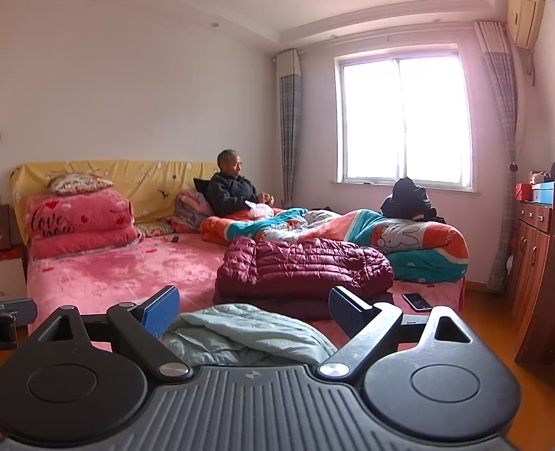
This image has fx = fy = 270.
distance camera to the colourful quilt seen at <399, 230>: 97 centimeters
the phone distance to camera: 72 centimeters
